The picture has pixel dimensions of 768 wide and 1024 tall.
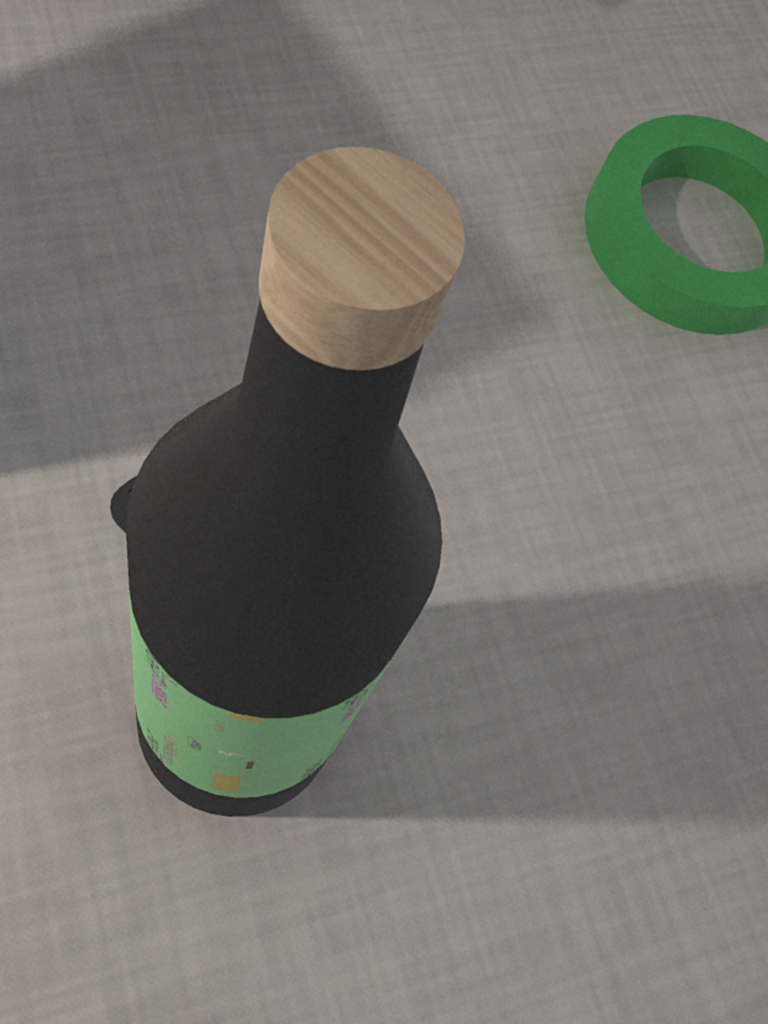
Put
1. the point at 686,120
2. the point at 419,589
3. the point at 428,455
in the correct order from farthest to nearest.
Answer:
the point at 686,120
the point at 428,455
the point at 419,589

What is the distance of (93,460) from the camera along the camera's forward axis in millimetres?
476

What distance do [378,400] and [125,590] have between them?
0.284 m

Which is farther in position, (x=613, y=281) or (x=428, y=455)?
(x=613, y=281)

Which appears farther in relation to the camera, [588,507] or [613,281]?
[613,281]

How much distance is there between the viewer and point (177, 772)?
38.6 centimetres

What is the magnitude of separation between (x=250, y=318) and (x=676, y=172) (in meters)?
0.241

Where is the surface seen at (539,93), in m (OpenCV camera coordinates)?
(0.082, -0.220, 0.605)

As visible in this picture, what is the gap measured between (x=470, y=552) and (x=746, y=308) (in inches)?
7.19

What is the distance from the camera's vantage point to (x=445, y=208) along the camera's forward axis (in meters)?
0.177

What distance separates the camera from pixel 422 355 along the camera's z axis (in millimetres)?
526

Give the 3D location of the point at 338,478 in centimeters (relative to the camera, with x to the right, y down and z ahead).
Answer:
(-0.9, -0.6, 21.8)

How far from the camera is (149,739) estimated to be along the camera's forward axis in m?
0.386

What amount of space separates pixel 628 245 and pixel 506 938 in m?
0.314

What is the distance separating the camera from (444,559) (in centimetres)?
48.6

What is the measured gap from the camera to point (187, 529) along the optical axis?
24.5 cm

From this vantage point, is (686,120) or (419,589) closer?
(419,589)

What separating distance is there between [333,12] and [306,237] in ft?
1.592

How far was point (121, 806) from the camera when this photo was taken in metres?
0.422

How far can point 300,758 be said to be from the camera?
351 mm

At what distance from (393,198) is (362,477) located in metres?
0.062

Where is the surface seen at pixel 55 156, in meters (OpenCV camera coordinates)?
(-0.152, -0.165, 0.534)

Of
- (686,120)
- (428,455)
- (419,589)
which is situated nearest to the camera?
(419,589)
